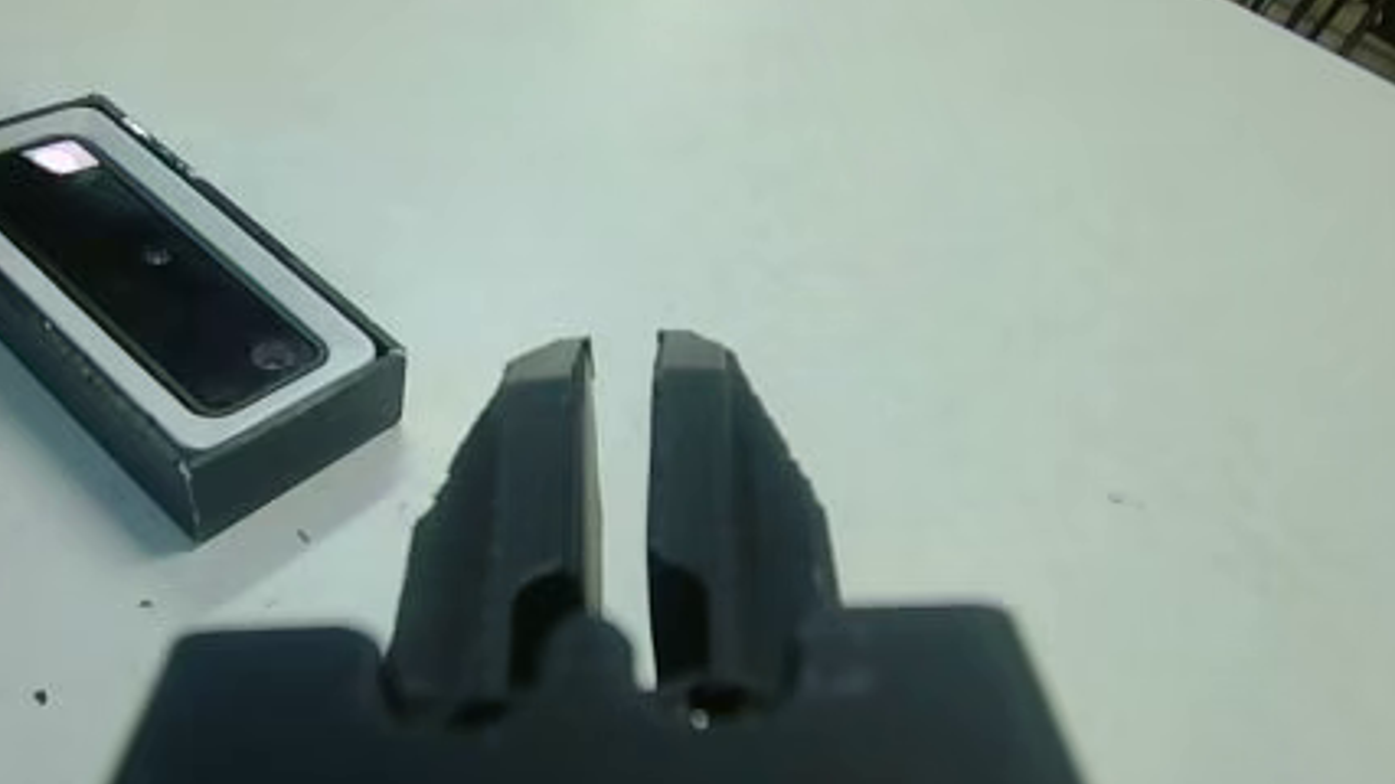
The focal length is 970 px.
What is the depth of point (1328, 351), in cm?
29.9
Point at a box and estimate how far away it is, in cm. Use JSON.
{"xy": [210, 465], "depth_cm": 16.5}
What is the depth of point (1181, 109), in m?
0.403
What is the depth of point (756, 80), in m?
0.340
